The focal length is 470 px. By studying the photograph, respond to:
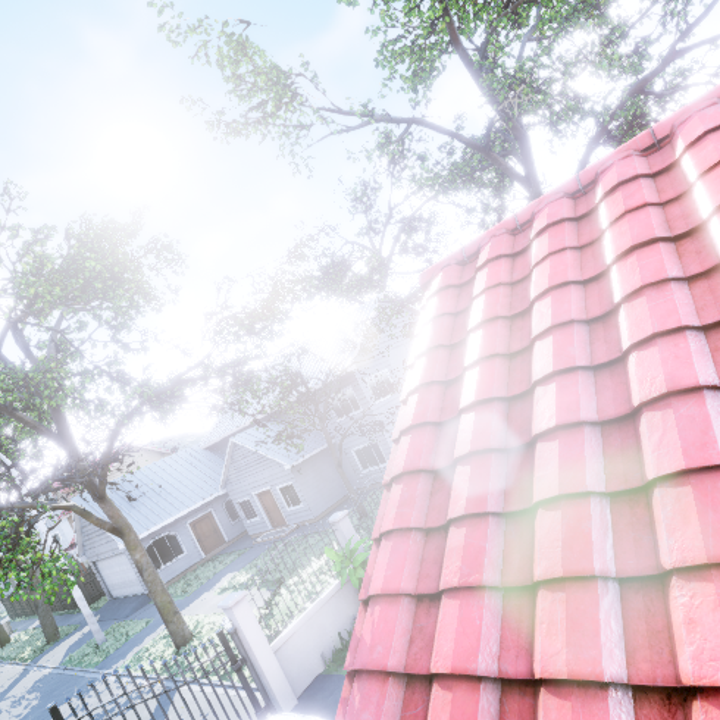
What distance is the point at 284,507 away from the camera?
24266 mm

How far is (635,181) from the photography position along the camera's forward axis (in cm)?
317

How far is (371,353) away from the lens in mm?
24647

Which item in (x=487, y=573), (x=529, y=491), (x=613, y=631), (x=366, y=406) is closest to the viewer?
(x=613, y=631)

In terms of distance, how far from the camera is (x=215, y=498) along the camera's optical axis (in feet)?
94.2

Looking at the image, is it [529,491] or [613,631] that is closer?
[613,631]

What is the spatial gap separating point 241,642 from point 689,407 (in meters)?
9.80

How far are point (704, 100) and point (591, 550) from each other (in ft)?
10.4

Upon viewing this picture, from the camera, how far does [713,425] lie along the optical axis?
1.81m

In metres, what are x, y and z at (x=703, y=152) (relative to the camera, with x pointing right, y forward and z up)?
(2.14, 2.82, 1.29)

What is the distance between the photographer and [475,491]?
8.29 feet

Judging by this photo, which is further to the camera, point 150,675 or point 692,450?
point 150,675

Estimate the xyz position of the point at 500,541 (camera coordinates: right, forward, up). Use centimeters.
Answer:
(72, 229, -93)

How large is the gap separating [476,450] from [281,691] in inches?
362

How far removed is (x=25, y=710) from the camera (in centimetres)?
1749

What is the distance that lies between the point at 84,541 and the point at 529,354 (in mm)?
32016

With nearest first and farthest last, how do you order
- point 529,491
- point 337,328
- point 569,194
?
1. point 529,491
2. point 569,194
3. point 337,328

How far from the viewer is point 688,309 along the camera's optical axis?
7.40 ft

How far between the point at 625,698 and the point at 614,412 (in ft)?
4.06

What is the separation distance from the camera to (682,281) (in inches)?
95.3

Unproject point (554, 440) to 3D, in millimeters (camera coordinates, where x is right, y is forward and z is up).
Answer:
(1021, 2347, -422)

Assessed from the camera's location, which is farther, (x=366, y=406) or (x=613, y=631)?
(x=366, y=406)

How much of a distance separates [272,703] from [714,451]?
34.3 feet
